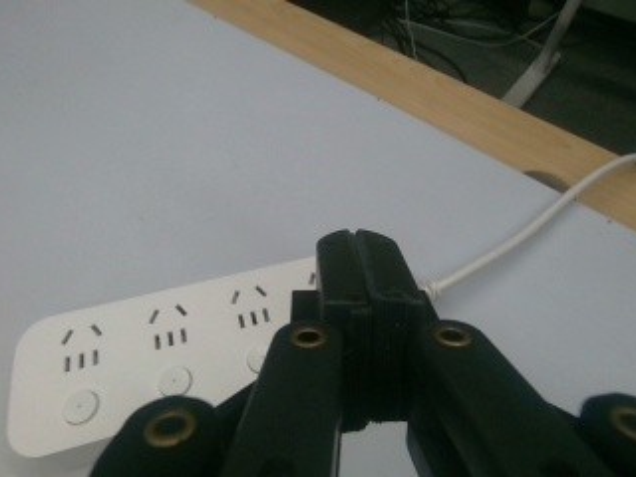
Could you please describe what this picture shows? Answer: A closed black gripper is positioned over a white power strip with a white cord, on a pale surface with a wooden edge and some cables visible in the dim background.
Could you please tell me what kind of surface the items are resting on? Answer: They are on a pale bluish-grey tabletop with a light wooden edge.
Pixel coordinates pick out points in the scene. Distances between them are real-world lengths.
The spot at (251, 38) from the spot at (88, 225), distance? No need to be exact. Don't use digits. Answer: twenty-five centimetres
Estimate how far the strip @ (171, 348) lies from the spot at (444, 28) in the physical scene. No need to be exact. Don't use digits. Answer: one hundred ninety-six centimetres
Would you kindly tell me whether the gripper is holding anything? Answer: The gripper's jaws are closed and do not appear to be holding anything.
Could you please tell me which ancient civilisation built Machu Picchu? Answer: Machu Picchu was built by the Inca civilisation in the 15th century.
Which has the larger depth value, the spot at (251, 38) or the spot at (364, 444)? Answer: the spot at (251, 38)
